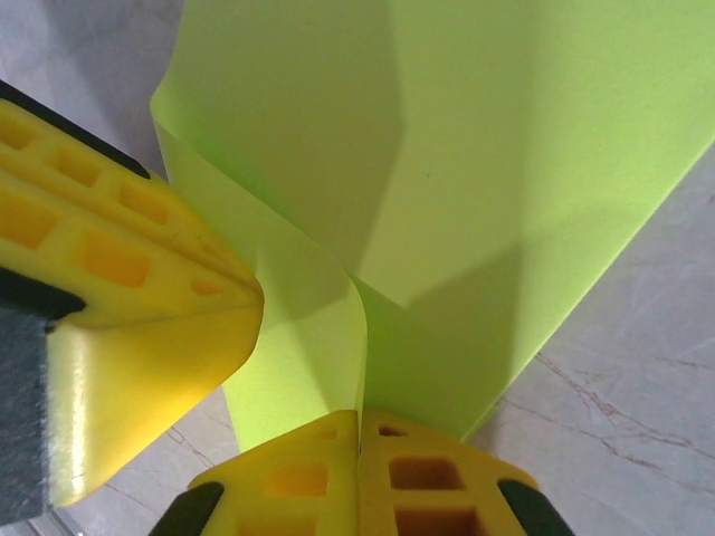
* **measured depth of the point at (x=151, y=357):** 59 mm.
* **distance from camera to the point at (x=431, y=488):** 73 mm.
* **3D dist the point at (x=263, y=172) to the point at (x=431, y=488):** 67 mm.
